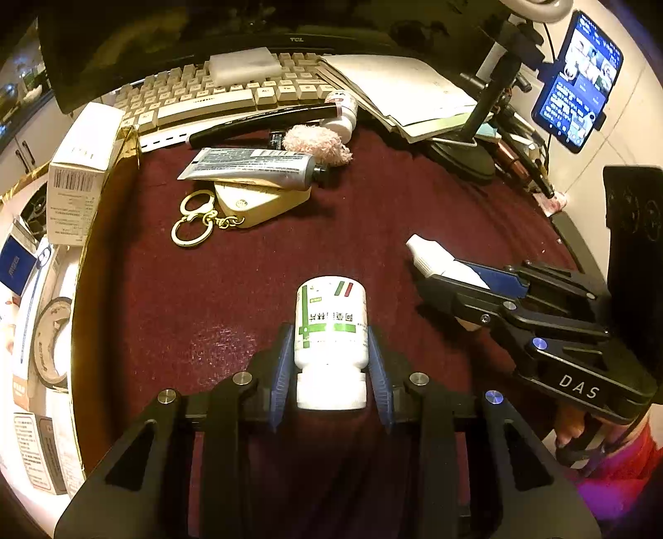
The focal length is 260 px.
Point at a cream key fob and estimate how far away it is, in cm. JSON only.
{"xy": [257, 204], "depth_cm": 14.8}
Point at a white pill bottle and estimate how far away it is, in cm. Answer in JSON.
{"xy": [330, 332], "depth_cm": 10.0}
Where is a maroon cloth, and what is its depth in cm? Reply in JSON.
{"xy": [257, 265], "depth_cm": 14.7}
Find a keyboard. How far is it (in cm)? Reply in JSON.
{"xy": [216, 98], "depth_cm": 20.1}
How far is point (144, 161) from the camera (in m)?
0.179
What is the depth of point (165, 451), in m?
0.043
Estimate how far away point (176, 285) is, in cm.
13.2
